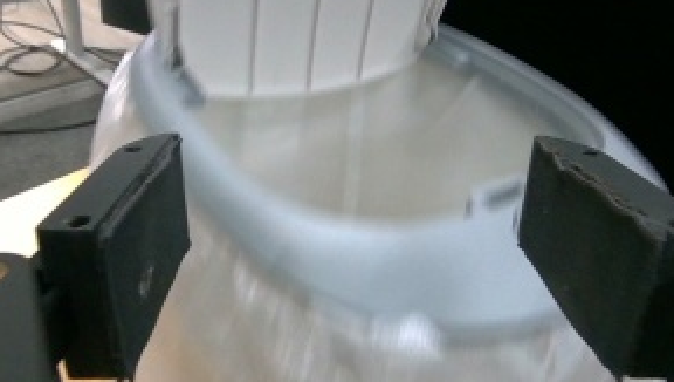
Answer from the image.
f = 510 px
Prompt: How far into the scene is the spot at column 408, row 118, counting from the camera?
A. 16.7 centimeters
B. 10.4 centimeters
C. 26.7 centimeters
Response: C. 26.7 centimeters

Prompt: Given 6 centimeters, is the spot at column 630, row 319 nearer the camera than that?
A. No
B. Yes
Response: A. No

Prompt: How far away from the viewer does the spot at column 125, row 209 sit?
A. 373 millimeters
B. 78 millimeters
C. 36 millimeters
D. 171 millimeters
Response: B. 78 millimeters

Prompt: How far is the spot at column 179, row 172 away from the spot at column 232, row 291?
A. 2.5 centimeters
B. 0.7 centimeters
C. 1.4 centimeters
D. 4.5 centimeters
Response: D. 4.5 centimeters

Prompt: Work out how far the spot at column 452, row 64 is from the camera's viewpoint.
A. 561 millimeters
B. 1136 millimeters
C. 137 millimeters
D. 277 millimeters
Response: D. 277 millimeters

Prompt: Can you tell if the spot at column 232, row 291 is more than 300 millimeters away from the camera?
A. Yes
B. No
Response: B. No

